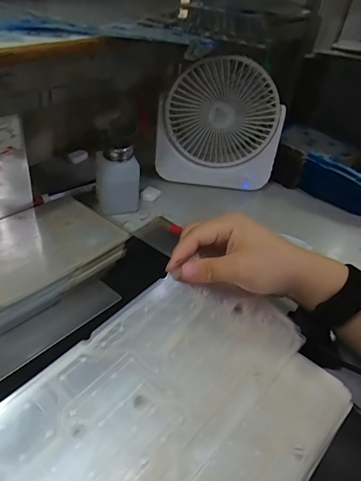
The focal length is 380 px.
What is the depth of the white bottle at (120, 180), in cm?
54.1
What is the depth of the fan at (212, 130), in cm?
58.9
